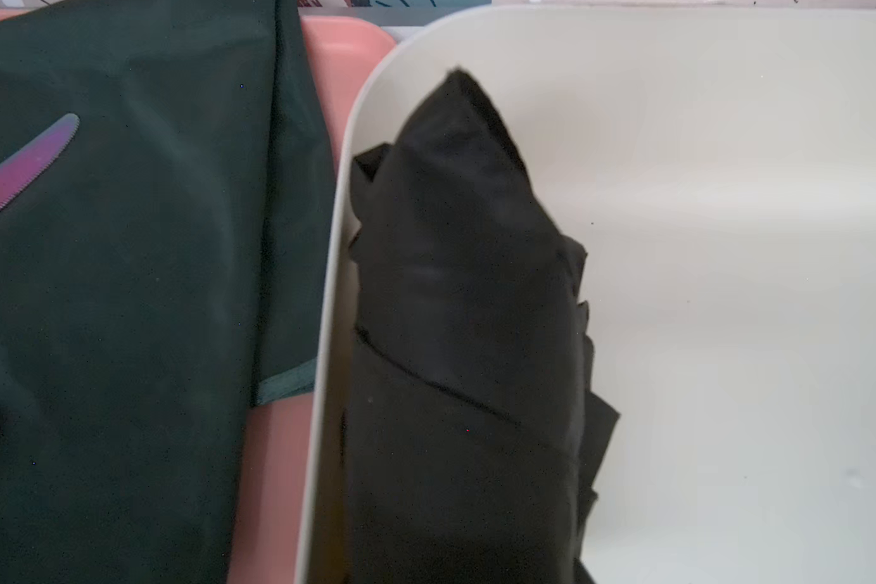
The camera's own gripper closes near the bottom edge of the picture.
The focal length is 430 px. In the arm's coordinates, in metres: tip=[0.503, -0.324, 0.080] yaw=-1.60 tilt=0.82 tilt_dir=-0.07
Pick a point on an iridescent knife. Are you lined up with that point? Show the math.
Iridescent knife: pixel (12, 176)
Spot straight below the gripper: (461, 543)
Error right in the image: about -0.199 m
Error up in the image: about 0.141 m
Image right, in the arm's axes = (cos(yaw), sin(yaw)) = (cos(-1.60), sin(-1.60)) = (-0.029, -1.000)
Image up, in the arm's axes = (-sin(yaw), cos(yaw)) = (1.000, -0.029)
Move = error right * image right + error up * image up = -0.199 * (-0.029, -1.000) + 0.141 * (1.000, -0.029) = (0.147, 0.195) m
Target = tip + move = (0.503, -0.324) + (0.147, 0.195) = (0.650, -0.129) m
Distance to move = sqrt(0.147^2 + 0.195^2) = 0.244 m
Lined up (within 0.02 m)? 0.244 >= 0.02, so no
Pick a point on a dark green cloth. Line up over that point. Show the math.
Dark green cloth: pixel (134, 300)
Spot straight below the gripper: (461, 543)
Error right in the image: about -0.128 m
Error up in the image: about 0.083 m
Image right, in the arm's axes = (cos(yaw), sin(yaw)) = (cos(-1.60), sin(-1.60)) = (-0.029, -1.000)
Image up, in the arm's axes = (-sin(yaw), cos(yaw)) = (1.000, -0.029)
Move = error right * image right + error up * image up = -0.128 * (-0.029, -1.000) + 0.083 * (1.000, -0.029) = (0.087, 0.126) m
Target = tip + move = (0.503, -0.324) + (0.087, 0.126) = (0.590, -0.198) m
Distance to move = sqrt(0.087^2 + 0.126^2) = 0.153 m
Already lined up (within 0.02 m)? 0.153 >= 0.02, so no
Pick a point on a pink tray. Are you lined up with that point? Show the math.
Pink tray: pixel (345, 44)
Spot straight below the gripper: (461, 543)
Error right in the image: about -0.059 m
Error up in the image: about 0.220 m
Image right, in the arm's axes = (cos(yaw), sin(yaw)) = (cos(-1.60), sin(-1.60)) = (-0.029, -1.000)
Image up, in the arm's axes = (-sin(yaw), cos(yaw)) = (1.000, -0.029)
Move = error right * image right + error up * image up = -0.059 * (-0.029, -1.000) + 0.220 * (1.000, -0.029) = (0.222, 0.053) m
Target = tip + move = (0.503, -0.324) + (0.222, 0.053) = (0.725, -0.271) m
Distance to move = sqrt(0.222^2 + 0.053^2) = 0.228 m
Lined up (within 0.02 m)? 0.228 >= 0.02, so no
